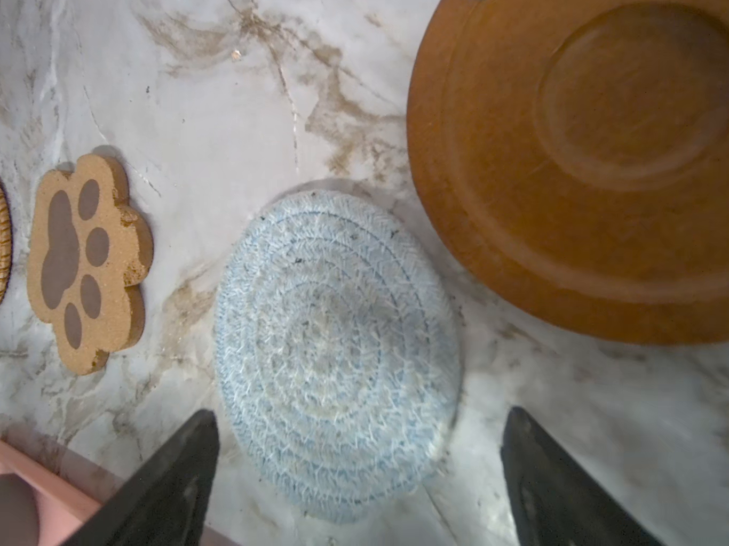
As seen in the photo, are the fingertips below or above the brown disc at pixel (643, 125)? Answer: below
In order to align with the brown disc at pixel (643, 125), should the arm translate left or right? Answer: right
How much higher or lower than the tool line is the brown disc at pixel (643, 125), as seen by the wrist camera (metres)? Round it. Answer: 0.07 m up
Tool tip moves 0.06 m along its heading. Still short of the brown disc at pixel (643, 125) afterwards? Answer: nope
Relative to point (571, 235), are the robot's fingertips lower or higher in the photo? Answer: lower
